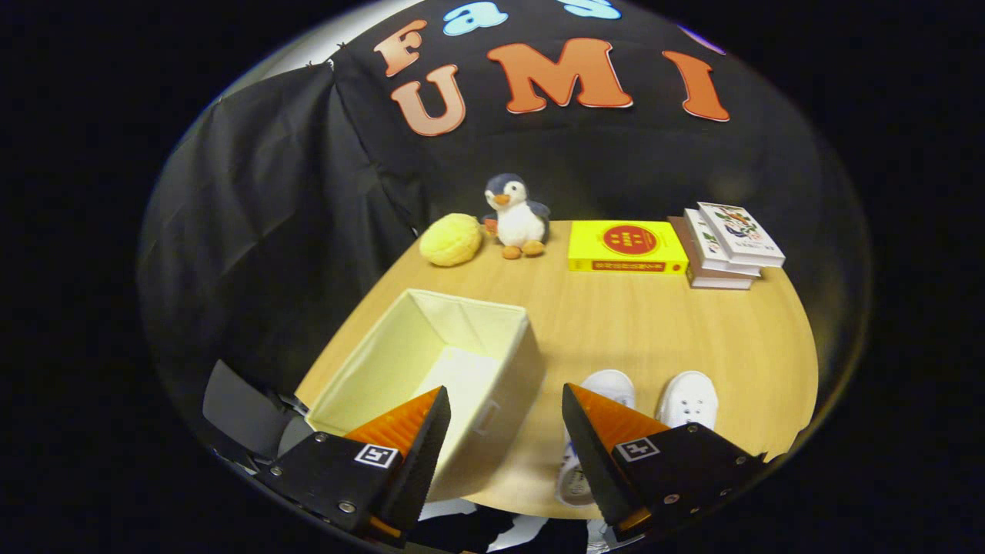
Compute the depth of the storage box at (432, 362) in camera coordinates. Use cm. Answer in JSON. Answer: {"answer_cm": 39.1}
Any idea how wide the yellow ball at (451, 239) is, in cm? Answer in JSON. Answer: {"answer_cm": 17.4}
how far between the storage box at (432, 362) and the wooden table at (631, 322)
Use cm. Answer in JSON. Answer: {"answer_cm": 34.3}
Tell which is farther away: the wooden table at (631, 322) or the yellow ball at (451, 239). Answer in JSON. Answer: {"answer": "yellow ball"}
